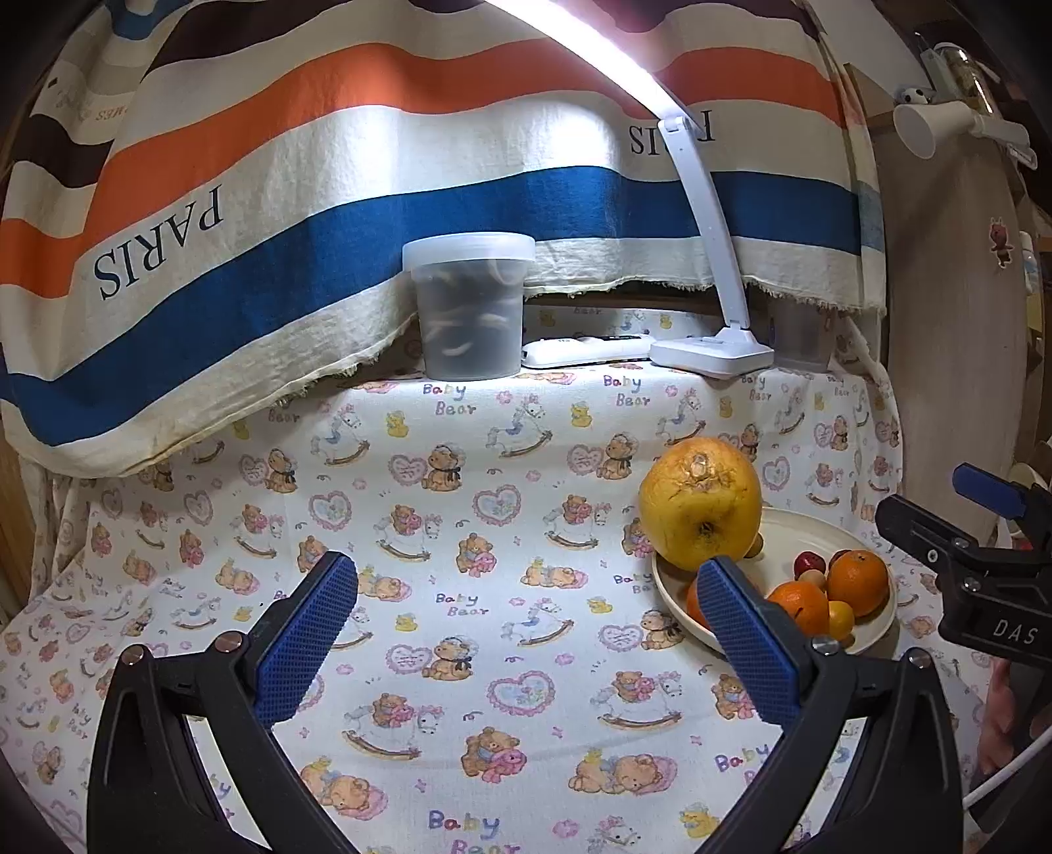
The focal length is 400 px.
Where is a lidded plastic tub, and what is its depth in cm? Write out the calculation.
Position in the image: (471, 305)
Edges: (417, 307), (523, 307)
Span in pixels = 523 − 417 = 106 px
Actual span ≈ 8.0 cm
Distance from the camera = focal length × actual span / span in pixels = 400 × 8.0 / 106 = 30.2 cm
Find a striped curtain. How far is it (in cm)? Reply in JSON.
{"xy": [262, 196], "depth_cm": 19.4}
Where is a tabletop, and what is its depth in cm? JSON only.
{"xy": [459, 525], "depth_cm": 30.2}
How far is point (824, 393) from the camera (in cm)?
33.3
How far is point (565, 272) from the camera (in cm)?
31.5
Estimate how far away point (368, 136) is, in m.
0.211
